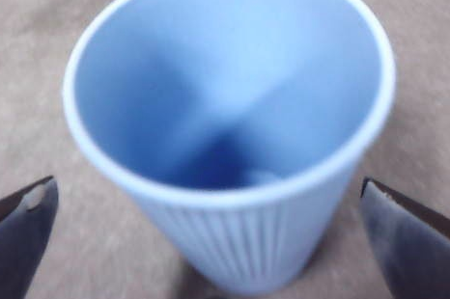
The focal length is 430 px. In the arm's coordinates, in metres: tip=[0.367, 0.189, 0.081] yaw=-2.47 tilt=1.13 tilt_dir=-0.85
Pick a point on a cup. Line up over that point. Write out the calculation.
Cup: at (228, 93)
Where the gripper would land: (225, 274)
Offset right in the image ≈ 0.006 m
Offset up in the image ≈ 0.046 m
Image right, in the arm's axes = (cos(yaw), sin(yaw)) = (cos(-2.47), sin(-2.47)) = (-0.783, -0.622)
Image up, in the arm's axes = (-sin(yaw), cos(yaw)) = (0.622, -0.783)
Move = offset right × image right + offset up × image up = 0.006 × (-0.783, -0.622) + 0.046 × (0.622, -0.783) = (0.024, -0.040) m
New position = tip + move = (0.367, 0.189) + (0.024, -0.040) = (0.391, 0.149) m
Distance to move = √(0.024² + (-0.040)²) = 0.047 m
Lined up already (within 0.02 m)? 0.047 ≥ 0.02, so no
